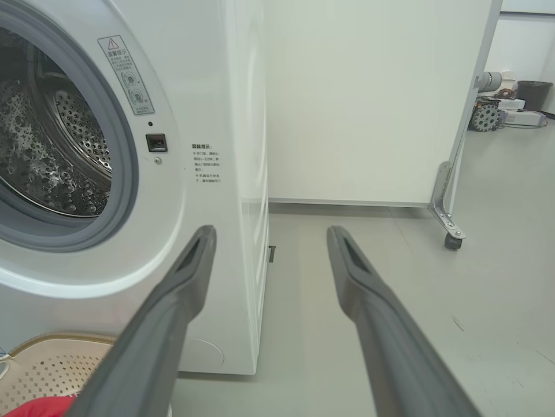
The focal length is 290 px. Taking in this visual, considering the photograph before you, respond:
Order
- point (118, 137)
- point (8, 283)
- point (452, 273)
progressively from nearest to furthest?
point (118, 137) < point (8, 283) < point (452, 273)

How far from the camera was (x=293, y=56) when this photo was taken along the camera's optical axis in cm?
77.4

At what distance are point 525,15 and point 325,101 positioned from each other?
263.9 centimetres

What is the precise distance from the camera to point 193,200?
1.049 feet

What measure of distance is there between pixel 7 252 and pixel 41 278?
6.2 centimetres

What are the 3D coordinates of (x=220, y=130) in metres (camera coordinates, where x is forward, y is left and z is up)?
(0.281, 0.057, 0.078)

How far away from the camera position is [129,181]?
0.326m

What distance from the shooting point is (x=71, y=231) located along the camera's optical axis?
0.380 meters

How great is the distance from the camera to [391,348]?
64mm

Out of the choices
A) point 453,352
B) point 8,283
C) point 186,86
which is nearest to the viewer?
point 186,86

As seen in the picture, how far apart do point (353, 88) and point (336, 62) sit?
0.084 m

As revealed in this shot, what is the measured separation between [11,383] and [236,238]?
430 millimetres

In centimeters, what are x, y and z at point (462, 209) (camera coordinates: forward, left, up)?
(110.3, -69.0, -0.5)

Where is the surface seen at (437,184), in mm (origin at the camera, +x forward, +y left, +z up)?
(944, -513, 77)

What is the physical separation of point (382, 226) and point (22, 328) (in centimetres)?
97.6

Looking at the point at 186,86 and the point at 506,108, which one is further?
the point at 506,108

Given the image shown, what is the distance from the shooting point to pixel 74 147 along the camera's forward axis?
0.668m

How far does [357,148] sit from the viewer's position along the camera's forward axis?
0.901 meters

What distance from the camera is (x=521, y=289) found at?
74.5 centimetres

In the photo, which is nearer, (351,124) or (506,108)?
(351,124)

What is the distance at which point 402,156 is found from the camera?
90.7cm

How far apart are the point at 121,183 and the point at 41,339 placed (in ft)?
1.066

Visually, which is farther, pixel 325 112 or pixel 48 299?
pixel 325 112
